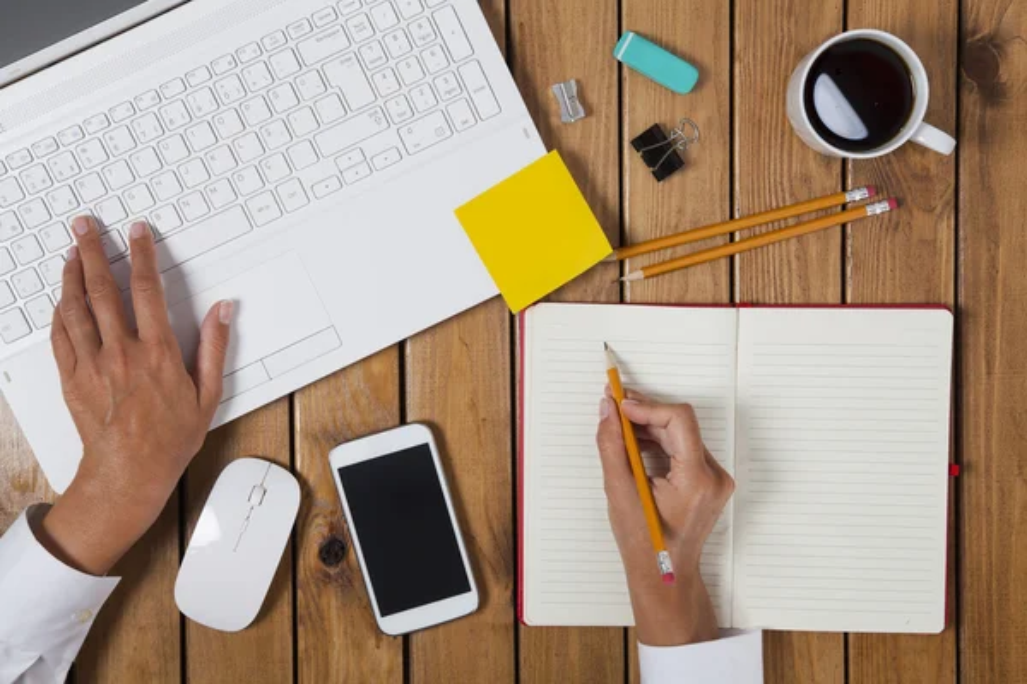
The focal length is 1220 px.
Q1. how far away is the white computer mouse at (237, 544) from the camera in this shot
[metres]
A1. Roughly 0.801 m.

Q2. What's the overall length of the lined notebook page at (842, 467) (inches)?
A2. Roughly 8.4 in.

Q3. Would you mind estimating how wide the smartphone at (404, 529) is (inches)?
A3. Roughly 2.7 in.

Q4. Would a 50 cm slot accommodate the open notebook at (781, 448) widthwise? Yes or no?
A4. Yes.

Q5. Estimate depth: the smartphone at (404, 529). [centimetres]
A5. Roughly 80.6 cm.

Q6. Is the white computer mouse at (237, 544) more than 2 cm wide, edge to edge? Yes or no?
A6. Yes.

